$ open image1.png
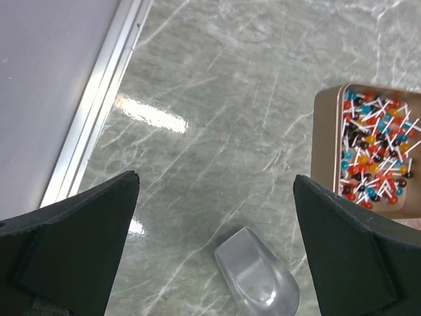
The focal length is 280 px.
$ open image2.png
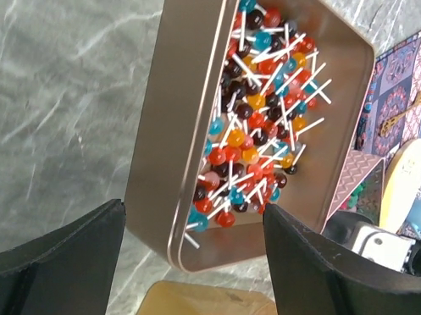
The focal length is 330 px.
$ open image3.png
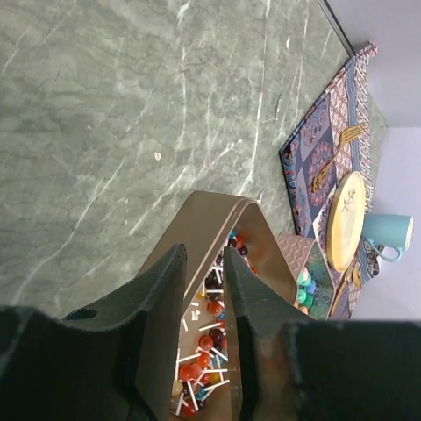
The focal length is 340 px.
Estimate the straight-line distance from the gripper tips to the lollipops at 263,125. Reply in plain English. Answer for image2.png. 162 mm from the fingertips.
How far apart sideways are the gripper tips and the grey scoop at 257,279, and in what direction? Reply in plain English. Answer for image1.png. Something like 49 mm to the right.
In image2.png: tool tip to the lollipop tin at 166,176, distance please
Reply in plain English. Looks like 45 mm.
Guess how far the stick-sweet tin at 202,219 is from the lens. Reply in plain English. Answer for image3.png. Depth: 284 mm.
